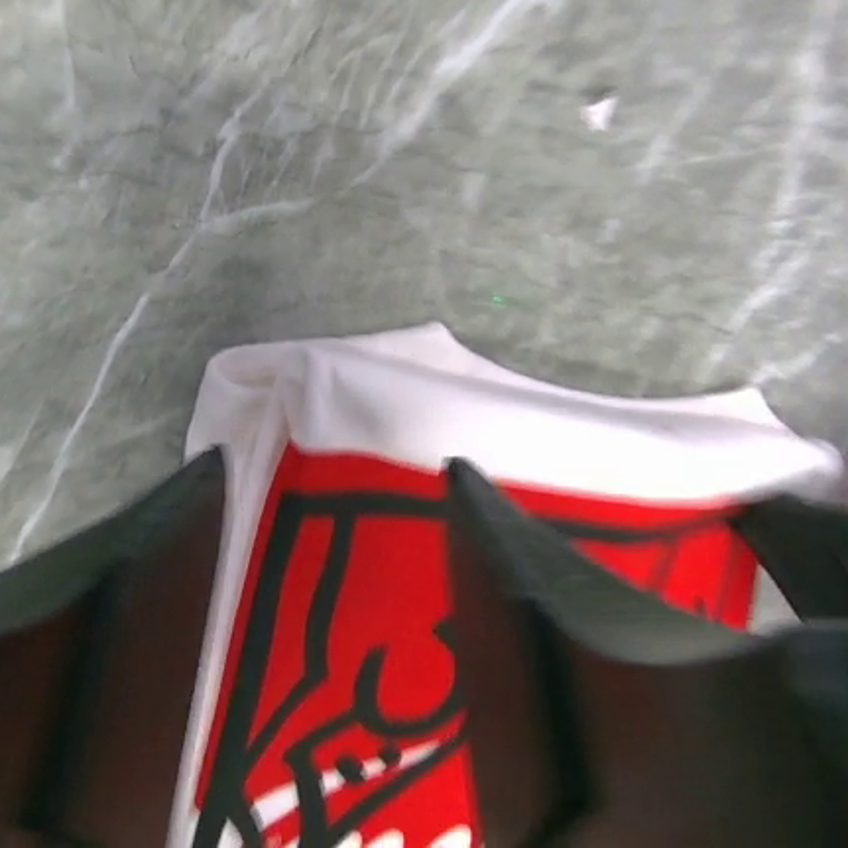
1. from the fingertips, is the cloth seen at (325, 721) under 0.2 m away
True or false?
true
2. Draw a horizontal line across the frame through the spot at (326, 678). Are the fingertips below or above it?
above
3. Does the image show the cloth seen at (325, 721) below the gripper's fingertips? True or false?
true
